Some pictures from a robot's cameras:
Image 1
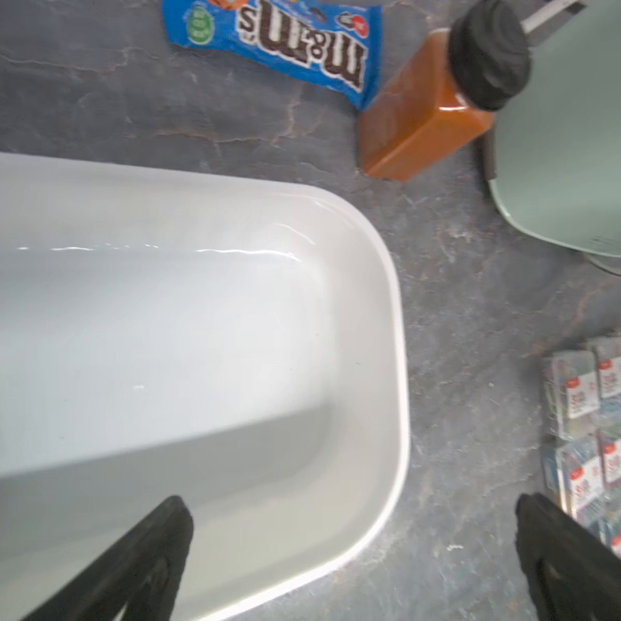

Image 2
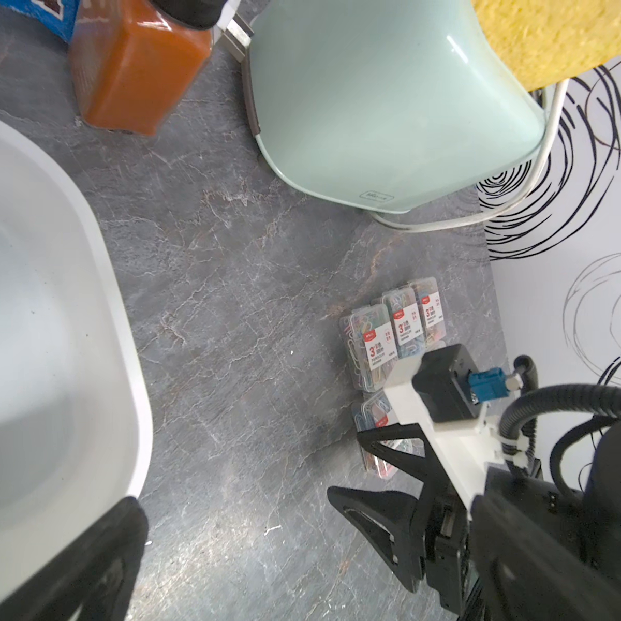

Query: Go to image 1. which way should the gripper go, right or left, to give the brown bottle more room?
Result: Left
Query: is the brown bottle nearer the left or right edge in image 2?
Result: Left
